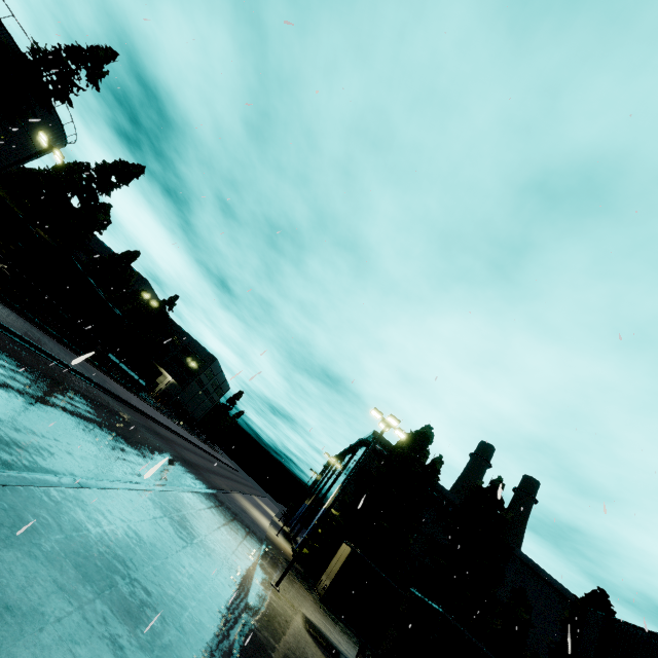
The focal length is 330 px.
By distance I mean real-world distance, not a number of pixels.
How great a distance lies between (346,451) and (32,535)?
47157 millimetres

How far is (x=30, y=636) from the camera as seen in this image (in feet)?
12.2

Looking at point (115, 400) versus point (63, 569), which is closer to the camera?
point (63, 569)

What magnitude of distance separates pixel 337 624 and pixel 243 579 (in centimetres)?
1260

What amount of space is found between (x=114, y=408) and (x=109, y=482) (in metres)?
16.1

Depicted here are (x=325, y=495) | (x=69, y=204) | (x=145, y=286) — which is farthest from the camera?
(x=145, y=286)

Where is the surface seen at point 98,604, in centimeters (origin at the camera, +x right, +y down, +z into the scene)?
(-353, 421, 503)

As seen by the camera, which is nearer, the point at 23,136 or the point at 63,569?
the point at 63,569

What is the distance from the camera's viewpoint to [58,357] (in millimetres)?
20375

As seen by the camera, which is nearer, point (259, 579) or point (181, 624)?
point (181, 624)

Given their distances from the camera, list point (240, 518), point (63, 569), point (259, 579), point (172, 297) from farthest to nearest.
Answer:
point (172, 297) → point (240, 518) → point (259, 579) → point (63, 569)

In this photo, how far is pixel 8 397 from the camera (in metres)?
9.91

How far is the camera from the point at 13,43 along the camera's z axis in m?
26.0

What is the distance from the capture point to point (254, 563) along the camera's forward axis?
1538cm

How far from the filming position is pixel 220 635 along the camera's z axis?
282 inches

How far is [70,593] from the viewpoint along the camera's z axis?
4.76 metres

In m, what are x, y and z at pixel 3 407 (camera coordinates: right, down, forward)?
(-8.92, 2.16, 9.02)

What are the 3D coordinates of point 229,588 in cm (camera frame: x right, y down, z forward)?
(-304, 795, 1007)

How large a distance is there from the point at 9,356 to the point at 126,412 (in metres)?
13.8

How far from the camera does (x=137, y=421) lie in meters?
26.6

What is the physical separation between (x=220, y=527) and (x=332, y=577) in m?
5.81

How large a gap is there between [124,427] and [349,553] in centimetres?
1511

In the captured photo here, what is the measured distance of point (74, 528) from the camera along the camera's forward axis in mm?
6219
